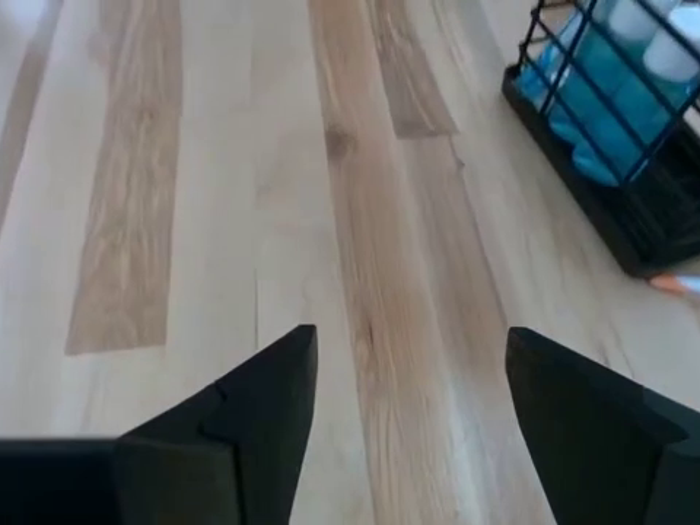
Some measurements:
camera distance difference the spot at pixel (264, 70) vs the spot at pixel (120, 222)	6.0 cm
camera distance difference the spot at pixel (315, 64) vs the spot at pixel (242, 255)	7.3 cm
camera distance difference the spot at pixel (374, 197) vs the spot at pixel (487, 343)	4.3 cm
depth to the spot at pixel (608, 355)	22.3 cm
